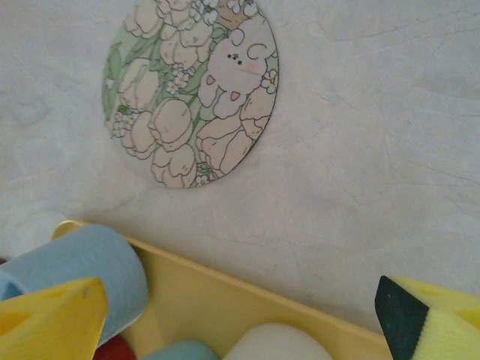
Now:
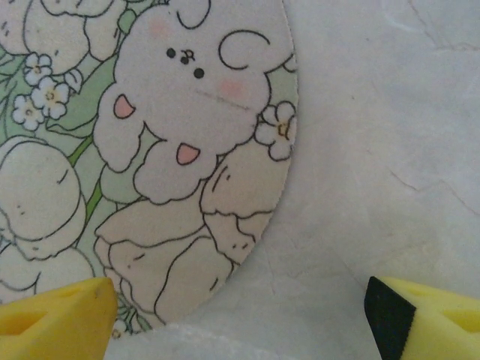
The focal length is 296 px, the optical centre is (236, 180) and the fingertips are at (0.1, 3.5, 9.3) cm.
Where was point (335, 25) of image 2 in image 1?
[291, 37]
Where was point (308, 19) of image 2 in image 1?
[281, 36]
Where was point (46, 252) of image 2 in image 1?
[175, 147]
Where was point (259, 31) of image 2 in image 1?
[262, 43]
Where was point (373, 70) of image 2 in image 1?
[307, 53]
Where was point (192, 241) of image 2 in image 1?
[236, 133]
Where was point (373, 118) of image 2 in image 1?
[308, 72]
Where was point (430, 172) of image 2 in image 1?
[332, 92]
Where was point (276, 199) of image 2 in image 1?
[270, 110]
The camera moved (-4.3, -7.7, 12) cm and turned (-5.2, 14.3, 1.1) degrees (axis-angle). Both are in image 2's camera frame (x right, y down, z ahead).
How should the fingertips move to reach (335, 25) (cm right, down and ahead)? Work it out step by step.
In image 1: (291, 37)
Lens distortion: small
Corrected for the turn = (291, 37) rotated by (5.2, -14.3, -1.1) degrees = (214, 4)
Disparity in x = 214 − 335 = -121 px
Pixels from centre = 214 − 236 = -22 px
Depth = (focal length × move right − pixels from centre × move ahead) / disparity = (296 × (-4.3) − (-22) × 12) / (-121) = (-1272.8 − (-264)) / (-121) = -1008.8 / (-121) = 8.3 cm
Right of the camera = (x − centre x) × depth / focal length = (335 − 236) × 8.3 / 296 = 2.8 cm
Down from the camera = (y − centre y) × depth / focal length = (25 − 180) × 8.3 / 296 = -4.3 cm
Offset = (right, down, depth) − fingertips = (2.8, -4.3, 8.3) − (0.1, 3.5, 9.3) = (2.7, -7.8, -1.0) cm
Between the fingers? no
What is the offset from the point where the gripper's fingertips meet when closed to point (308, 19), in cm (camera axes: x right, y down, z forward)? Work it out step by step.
In image 1: (281, 36)
Lens distortion: small
Corrected for the turn = (281, 36) rotated by (5.2, -14.3, -1.1) degrees = (204, 2)
Disparity in x = 204 − 308 = -104 px
Pixels from centre = 204 − 236 = -32 px
Depth = (focal length × move right − pixels from centre × move ahead) / disparity = (296 × (-4.3) − (-32) × 12) / (-104) = (-1272.8 − (-384)) / (-104) = -888.8 / (-104) = 8.5 cm
Right of the camera = (x − centre x) × depth / focal length = (308 − 236) × 8.5 / 296 = 2.1 cm
Down from the camera = (y − centre y) × depth / focal length = (19 − 180) × 8.5 / 296 = -4.6 cm
Offset = (right, down, depth) − fingertips = (2.1, -4.6, 8.5) − (0.1, 3.5, 9.3) = (2.0, -8.1, -0.8) cm
Between the fingers? no
